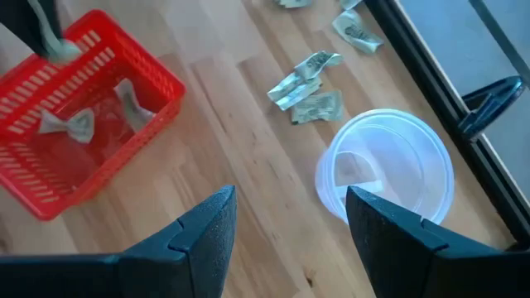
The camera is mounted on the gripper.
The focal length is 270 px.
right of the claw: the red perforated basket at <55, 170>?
No.
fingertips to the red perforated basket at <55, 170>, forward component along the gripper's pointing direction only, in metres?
0.139 metres.
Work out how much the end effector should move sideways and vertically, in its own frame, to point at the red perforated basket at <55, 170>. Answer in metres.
0.219 metres left / 0.054 metres down.
